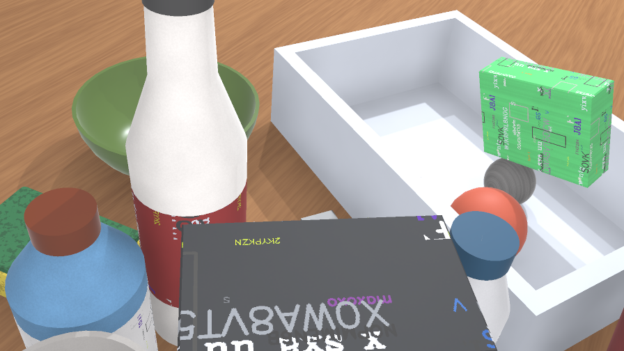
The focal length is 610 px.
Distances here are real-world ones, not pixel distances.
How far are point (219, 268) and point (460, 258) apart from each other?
10.8 cm

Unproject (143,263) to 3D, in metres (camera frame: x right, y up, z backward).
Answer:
(-0.083, -0.043, -0.300)

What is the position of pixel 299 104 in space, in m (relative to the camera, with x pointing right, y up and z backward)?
(-0.011, 0.058, -0.497)

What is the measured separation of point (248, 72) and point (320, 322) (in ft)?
1.46

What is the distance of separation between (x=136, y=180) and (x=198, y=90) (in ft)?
0.19

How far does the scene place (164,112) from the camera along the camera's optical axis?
0.894 ft

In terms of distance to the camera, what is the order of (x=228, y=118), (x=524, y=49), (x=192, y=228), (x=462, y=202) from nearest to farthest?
(x=192, y=228), (x=228, y=118), (x=462, y=202), (x=524, y=49)

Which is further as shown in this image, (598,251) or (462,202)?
(598,251)

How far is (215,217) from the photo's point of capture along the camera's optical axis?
12.06 inches

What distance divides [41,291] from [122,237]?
0.147 feet

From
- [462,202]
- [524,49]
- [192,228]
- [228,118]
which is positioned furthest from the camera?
[524,49]

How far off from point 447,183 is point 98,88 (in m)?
0.30

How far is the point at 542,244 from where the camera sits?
18.25 inches

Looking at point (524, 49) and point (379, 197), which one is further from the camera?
point (524, 49)

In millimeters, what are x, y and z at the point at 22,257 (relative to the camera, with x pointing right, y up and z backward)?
(-132, -37, -278)

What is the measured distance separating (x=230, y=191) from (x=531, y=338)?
7.39 inches

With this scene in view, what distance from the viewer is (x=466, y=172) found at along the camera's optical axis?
0.52 meters

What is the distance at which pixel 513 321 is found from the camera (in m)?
0.34

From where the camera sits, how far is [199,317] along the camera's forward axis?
20.2cm

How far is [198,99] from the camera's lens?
272 mm

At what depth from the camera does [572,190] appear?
51.5 centimetres

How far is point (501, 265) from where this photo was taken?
0.26 meters

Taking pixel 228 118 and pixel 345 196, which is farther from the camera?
pixel 345 196
